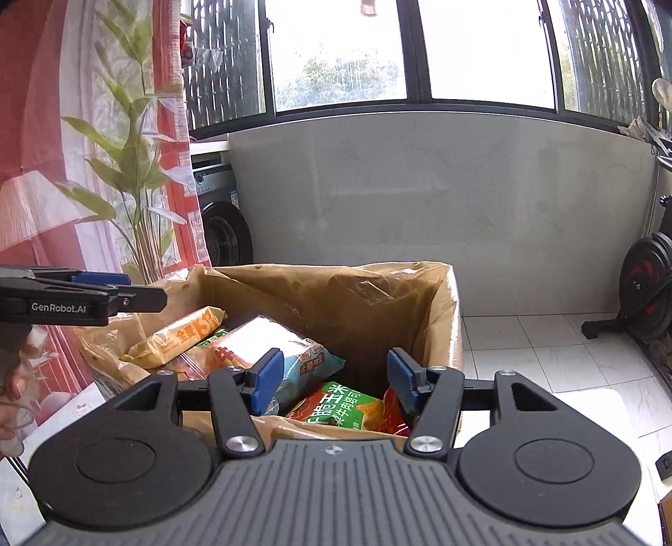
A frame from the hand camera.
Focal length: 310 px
**Question:** Compute the depth of the spot at pixel column 394, row 36 in camera coordinates.
**Answer:** 1.14 meters

**Question:** Please give distance of the spot at pixel column 318, row 91 from the spot at pixel column 540, row 67.
**Answer:** 1.14 meters

**Question:** How far away from the viewer does the spot at pixel column 318, row 91 sit?
**Answer:** 1.34 meters

**Question:** What's the camera's distance to the spot at pixel column 600, row 342?
**Answer:** 1.09 meters

**Question:** Note to self: check how much farther the spot at pixel column 205, row 101 is from the camera than the spot at pixel column 540, row 67.
**Answer:** 0.46 meters

**Question:** Estimate the distance between the camera and the spot at pixel column 342, row 52.
**Answer:** 1.23 meters

